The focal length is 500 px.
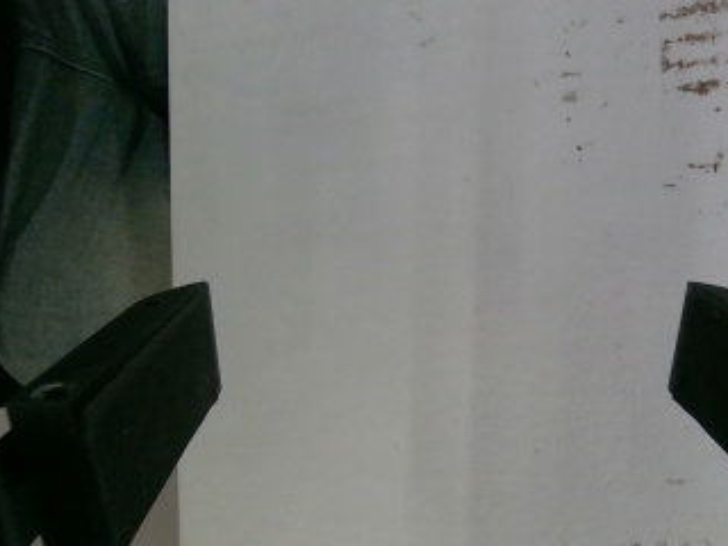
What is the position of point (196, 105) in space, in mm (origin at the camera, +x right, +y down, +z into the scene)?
(-78, -79, 237)

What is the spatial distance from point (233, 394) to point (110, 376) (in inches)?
6.86

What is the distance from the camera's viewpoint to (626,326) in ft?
0.674

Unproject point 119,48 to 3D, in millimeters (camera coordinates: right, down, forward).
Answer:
(-190, -175, 398)

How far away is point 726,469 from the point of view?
0.651 feet

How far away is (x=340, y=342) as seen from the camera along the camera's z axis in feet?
0.741

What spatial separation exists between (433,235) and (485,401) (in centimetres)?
7.7

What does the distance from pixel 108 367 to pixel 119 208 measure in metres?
0.327

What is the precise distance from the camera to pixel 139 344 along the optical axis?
0.244ft

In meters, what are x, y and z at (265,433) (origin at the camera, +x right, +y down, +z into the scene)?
(-0.045, 0.074, 0.231)

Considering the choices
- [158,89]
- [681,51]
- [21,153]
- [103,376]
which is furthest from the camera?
[158,89]

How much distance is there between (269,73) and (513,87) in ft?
0.365

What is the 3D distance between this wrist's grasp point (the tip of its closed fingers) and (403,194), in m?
0.118

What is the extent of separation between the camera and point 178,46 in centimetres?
23.8

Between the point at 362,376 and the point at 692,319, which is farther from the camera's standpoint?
the point at 362,376

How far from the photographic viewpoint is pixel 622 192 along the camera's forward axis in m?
0.206

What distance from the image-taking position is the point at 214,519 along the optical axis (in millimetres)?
235

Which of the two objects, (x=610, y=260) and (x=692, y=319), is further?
(x=610, y=260)

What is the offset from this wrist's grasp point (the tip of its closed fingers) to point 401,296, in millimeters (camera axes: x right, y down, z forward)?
(1, 4, 110)

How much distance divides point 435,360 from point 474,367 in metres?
0.017

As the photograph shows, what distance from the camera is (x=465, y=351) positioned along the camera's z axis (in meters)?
0.217

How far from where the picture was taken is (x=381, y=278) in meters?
0.223

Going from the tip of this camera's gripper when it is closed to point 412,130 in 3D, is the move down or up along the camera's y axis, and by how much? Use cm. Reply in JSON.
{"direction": "up", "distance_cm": 7.0}

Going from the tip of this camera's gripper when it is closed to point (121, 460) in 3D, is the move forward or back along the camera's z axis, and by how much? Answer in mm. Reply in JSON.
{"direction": "back", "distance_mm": 44}

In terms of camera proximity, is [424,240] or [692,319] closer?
[692,319]

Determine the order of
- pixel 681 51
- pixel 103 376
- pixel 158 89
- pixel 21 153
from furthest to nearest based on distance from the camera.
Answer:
pixel 158 89 → pixel 21 153 → pixel 681 51 → pixel 103 376
